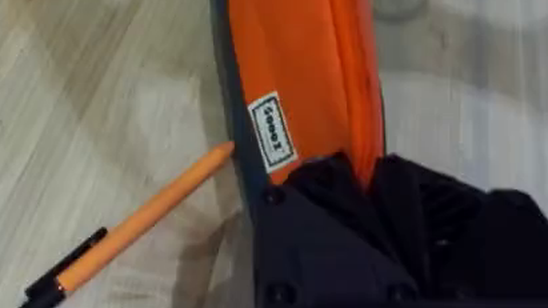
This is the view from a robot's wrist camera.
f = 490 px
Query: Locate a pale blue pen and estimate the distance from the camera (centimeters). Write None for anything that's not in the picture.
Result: None
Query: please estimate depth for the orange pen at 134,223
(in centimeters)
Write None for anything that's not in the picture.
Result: 23.5
